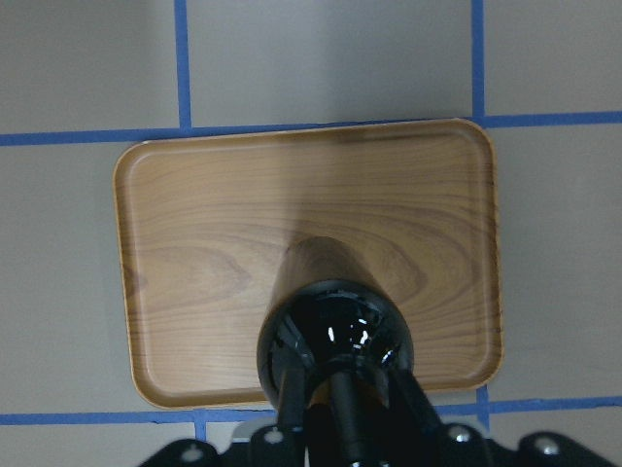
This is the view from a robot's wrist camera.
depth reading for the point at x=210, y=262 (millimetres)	379
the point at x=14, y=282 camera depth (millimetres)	384
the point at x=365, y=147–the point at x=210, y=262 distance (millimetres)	161
